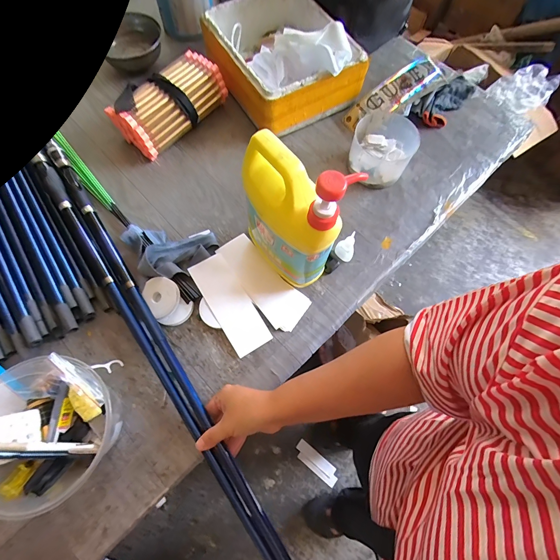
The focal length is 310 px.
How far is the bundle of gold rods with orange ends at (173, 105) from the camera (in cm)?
60.4
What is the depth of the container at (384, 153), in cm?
58.9
